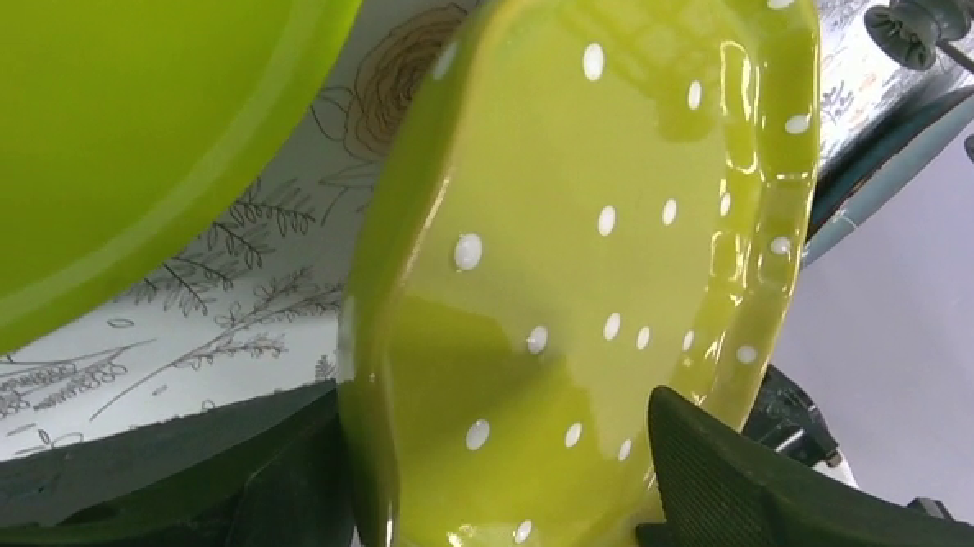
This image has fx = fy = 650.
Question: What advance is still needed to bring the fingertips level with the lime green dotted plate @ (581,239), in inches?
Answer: 1.1

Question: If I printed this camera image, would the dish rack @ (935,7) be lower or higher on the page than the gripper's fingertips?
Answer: higher

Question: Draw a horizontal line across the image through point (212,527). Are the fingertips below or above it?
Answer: above

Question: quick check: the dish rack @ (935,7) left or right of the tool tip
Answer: right

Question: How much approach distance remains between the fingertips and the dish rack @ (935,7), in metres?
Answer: 0.131

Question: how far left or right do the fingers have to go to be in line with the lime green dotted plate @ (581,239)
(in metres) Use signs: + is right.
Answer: 0.017

